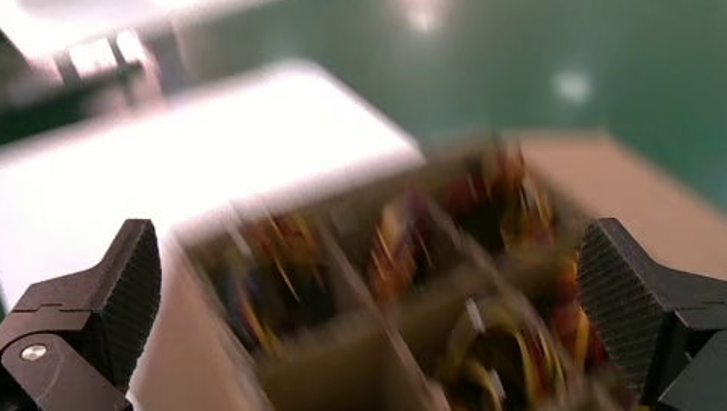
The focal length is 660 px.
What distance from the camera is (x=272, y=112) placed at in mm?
961

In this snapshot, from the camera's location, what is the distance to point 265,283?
1.330 ft

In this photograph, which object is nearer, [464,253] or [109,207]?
[464,253]

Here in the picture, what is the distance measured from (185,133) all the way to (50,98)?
4.886 feet

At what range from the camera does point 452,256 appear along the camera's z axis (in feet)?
1.412

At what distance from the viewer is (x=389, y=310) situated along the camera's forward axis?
384mm

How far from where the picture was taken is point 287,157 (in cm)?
87.6

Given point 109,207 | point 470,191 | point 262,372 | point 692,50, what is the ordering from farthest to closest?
1. point 692,50
2. point 109,207
3. point 470,191
4. point 262,372

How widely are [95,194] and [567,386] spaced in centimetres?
64.3

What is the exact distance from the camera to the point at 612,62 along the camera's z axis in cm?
234.3

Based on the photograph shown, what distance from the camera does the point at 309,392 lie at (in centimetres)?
37.7

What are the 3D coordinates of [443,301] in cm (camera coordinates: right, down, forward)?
(4.7, 5.7, 39.3)

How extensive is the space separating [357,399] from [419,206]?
13.5cm

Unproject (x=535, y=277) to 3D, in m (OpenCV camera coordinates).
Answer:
(0.106, 0.045, 0.416)

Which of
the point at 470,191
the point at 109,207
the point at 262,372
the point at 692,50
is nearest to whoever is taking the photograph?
the point at 262,372

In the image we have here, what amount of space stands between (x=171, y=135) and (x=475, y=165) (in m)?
0.564

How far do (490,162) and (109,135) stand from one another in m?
0.632

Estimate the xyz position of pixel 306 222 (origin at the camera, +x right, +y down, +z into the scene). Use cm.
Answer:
(-3.8, 1.1, 42.6)

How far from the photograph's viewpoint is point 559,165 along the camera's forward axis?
475 millimetres

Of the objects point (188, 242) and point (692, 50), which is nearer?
point (188, 242)

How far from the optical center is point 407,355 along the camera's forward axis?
366 millimetres

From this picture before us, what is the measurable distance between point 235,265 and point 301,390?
84 millimetres

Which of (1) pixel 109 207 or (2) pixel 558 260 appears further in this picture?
(1) pixel 109 207
